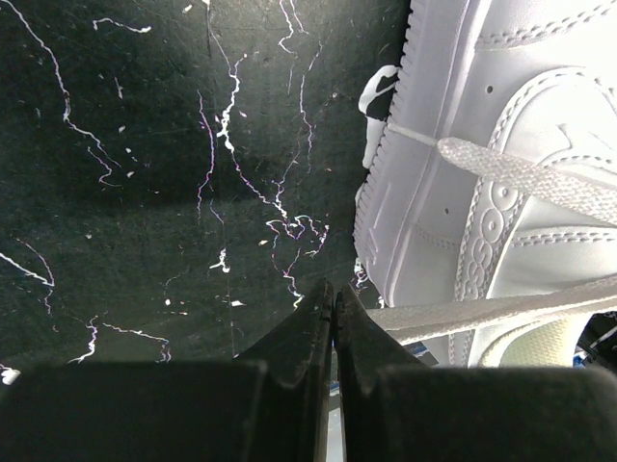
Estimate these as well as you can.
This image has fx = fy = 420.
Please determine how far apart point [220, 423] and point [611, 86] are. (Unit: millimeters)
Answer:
112 millimeters.
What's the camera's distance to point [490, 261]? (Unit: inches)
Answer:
4.9 inches.
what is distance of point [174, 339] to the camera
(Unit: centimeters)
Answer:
21.4 centimeters.
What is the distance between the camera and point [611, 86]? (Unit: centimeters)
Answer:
9.4 centimeters.
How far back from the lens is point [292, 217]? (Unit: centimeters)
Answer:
18.4 centimeters.
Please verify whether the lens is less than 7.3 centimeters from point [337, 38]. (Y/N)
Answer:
N.
